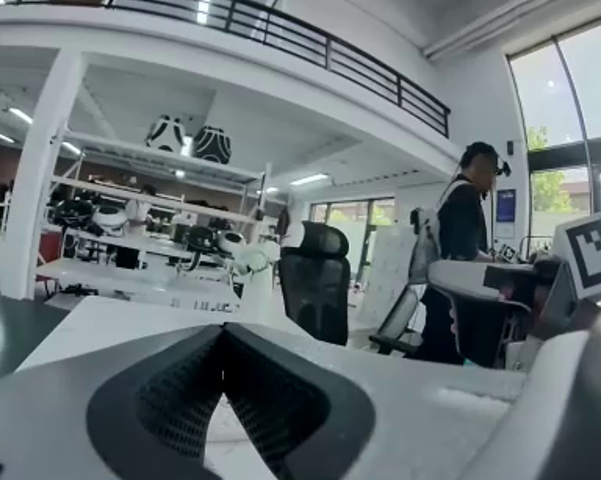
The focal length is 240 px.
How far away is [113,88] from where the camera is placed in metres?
1.97

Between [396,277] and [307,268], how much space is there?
10.288 ft

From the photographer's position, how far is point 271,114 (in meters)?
2.61

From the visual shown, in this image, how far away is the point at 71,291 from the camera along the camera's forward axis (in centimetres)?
188.0

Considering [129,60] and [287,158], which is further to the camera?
[287,158]

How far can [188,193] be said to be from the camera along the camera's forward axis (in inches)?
232.89

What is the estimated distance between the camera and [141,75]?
182.3 centimetres

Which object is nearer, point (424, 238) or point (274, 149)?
point (424, 238)

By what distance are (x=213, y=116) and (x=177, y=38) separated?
1224 millimetres

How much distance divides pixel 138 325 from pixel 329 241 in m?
0.93

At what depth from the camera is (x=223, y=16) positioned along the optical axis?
174.1cm

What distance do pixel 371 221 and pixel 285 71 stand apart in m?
3.76

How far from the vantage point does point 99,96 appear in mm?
2085

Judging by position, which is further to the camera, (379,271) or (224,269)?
(379,271)

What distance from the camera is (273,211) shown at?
5.71 metres

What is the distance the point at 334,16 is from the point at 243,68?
210.8 centimetres

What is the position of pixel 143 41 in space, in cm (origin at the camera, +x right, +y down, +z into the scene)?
(-123.5, -172.3, 126.8)

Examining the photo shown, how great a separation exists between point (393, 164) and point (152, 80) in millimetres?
3773

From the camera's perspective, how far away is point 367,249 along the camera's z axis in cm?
511.5

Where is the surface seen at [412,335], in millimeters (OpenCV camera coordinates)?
(1566, 1304, 3270)

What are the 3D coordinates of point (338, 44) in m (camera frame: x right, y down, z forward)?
(0.659, -2.417, 2.496)
